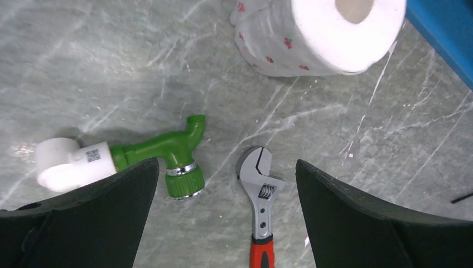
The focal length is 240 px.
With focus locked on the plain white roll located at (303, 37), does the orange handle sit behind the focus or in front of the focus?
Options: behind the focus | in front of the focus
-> behind the focus
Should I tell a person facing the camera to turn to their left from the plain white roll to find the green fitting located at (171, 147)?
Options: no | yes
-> no
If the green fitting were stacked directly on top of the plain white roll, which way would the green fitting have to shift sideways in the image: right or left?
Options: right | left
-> right
